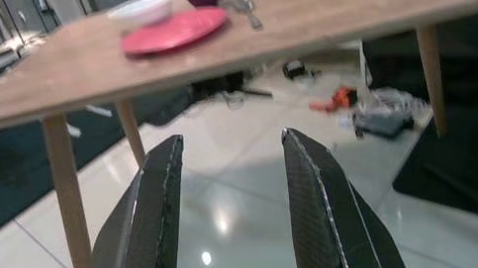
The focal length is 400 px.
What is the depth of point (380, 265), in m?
0.066
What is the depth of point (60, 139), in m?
0.785
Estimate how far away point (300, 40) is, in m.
0.600
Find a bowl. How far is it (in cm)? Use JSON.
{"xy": [147, 10], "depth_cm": 84.3}
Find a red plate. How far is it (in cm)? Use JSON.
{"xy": [187, 26], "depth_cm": 80.0}
